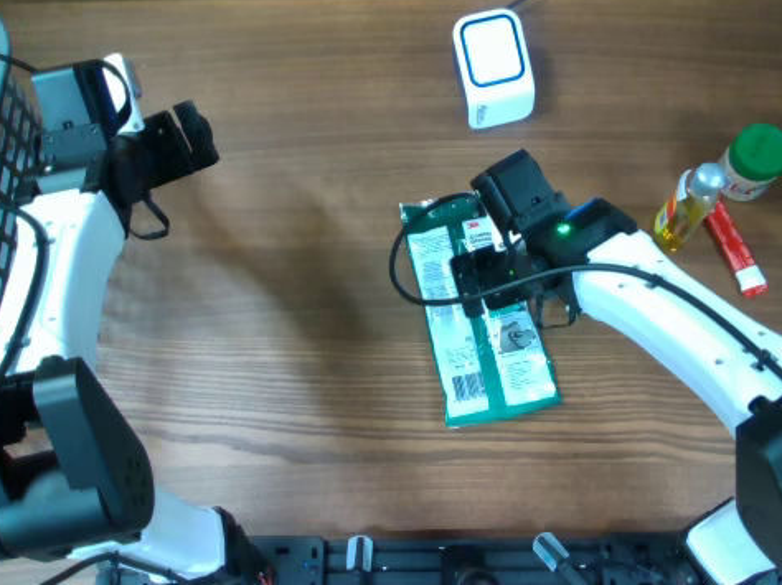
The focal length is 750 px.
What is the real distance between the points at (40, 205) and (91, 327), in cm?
11.4
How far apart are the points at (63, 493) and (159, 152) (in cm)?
39.4
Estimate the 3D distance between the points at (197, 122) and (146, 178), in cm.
9.1
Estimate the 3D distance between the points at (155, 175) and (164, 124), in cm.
5.2
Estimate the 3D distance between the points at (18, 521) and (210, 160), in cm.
42.6
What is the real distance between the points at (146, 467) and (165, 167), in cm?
36.1
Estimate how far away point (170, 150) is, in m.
0.752
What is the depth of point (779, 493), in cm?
42.4
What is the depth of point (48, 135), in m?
0.622
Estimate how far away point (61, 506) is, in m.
0.450
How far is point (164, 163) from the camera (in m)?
0.756
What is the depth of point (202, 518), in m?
0.662
